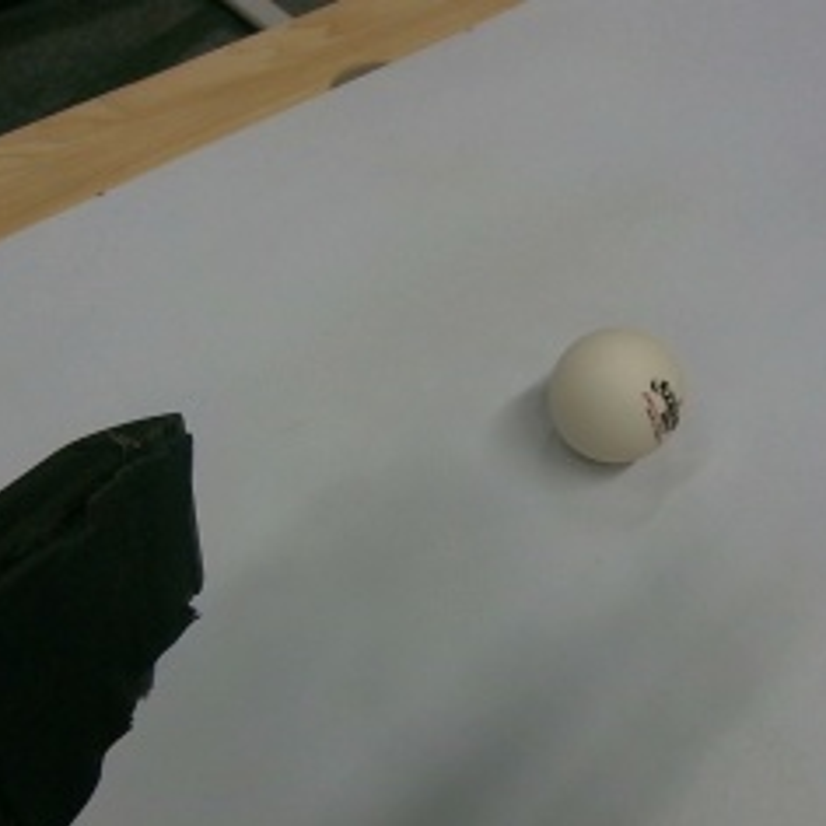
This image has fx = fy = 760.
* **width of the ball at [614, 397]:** 1.5 in
